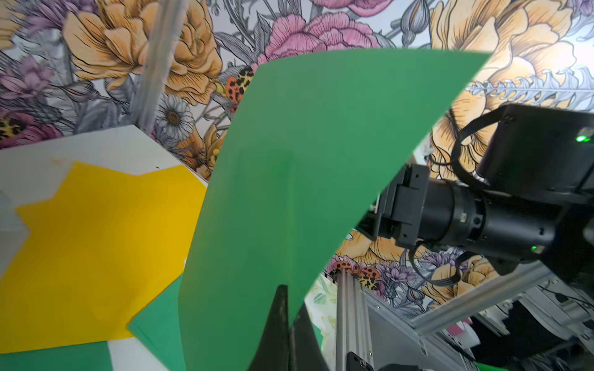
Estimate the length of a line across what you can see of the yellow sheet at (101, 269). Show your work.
Real size ≈ 29.8 cm
Opposite edges: (100, 340), (104, 168)
Apparent size = sqrt((104 - 100)^2 + (340 - 168)^2) = 172 px
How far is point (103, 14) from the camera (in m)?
0.380
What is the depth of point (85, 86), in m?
0.425
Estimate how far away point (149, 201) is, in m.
0.438
